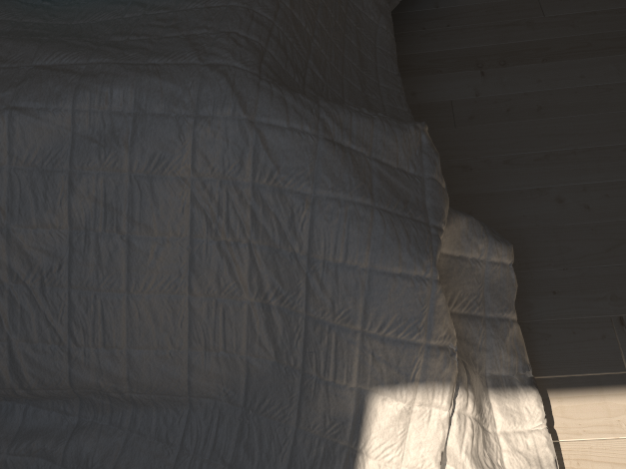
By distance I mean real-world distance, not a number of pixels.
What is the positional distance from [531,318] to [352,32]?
0.59 meters

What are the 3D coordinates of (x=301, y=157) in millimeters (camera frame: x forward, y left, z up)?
(1096, 15, 97)

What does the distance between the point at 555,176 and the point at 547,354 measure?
1.45 feet

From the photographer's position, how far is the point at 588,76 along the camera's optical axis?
1.90 meters

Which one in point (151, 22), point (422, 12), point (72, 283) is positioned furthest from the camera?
point (422, 12)

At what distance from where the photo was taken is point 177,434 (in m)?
1.25

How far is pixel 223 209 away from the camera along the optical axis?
1.13m

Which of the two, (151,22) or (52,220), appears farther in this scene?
(151,22)

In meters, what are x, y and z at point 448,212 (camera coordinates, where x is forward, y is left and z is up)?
(1.24, -0.19, 0.03)

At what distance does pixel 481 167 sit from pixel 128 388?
83 centimetres

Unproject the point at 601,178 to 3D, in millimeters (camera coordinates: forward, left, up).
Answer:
(1629, -531, 105)

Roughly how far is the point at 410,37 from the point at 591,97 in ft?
1.66

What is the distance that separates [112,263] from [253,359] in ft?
0.74

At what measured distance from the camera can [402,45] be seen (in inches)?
83.7

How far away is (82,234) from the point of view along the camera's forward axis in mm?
1151

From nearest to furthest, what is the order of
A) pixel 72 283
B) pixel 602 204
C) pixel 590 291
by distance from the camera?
1. pixel 72 283
2. pixel 590 291
3. pixel 602 204

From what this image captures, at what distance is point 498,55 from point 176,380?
3.90 ft

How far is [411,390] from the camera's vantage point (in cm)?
110

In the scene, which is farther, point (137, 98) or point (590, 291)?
point (590, 291)

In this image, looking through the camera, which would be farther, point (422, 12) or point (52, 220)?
point (422, 12)

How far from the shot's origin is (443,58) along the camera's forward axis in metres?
2.05

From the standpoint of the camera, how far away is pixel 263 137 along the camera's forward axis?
110 cm

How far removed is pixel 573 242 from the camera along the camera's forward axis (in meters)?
1.51
